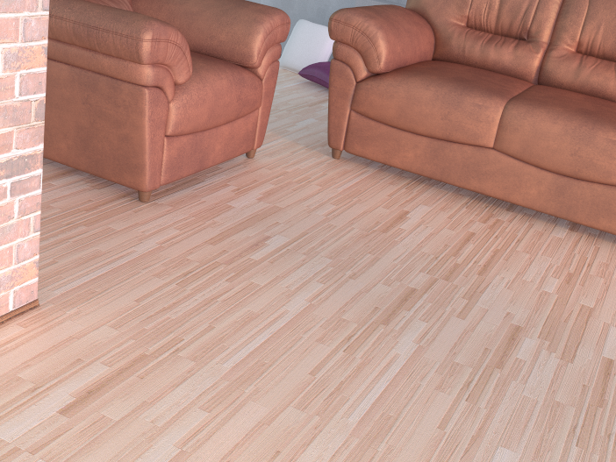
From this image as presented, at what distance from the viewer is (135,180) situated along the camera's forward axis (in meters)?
2.62

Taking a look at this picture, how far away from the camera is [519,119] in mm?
2986

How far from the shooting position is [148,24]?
236 cm

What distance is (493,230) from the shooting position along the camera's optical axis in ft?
9.66

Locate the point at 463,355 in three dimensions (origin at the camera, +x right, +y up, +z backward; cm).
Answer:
(41, -33, -206)

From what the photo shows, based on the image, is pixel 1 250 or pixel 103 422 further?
pixel 1 250

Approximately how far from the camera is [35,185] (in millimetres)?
1839

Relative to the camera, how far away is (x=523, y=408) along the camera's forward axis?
1880mm

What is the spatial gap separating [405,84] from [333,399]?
1719mm

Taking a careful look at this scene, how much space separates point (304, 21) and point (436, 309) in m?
3.17

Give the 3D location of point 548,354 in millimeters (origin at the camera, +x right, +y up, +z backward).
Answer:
(666, -342, -2134)

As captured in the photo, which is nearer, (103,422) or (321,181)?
(103,422)

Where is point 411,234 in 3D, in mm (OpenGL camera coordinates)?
(374, -13, -2780)

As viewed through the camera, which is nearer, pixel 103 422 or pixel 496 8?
pixel 103 422

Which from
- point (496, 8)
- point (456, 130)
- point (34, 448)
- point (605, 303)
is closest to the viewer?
point (34, 448)

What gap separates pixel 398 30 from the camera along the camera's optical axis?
334 centimetres

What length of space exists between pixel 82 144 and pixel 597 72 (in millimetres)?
2196

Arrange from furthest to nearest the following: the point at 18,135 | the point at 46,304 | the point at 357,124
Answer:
the point at 357,124
the point at 46,304
the point at 18,135

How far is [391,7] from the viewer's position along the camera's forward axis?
356 centimetres

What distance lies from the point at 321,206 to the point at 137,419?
140cm

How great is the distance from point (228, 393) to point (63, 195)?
117 cm

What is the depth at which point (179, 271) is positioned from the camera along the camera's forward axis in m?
2.26

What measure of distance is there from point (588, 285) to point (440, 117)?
92cm
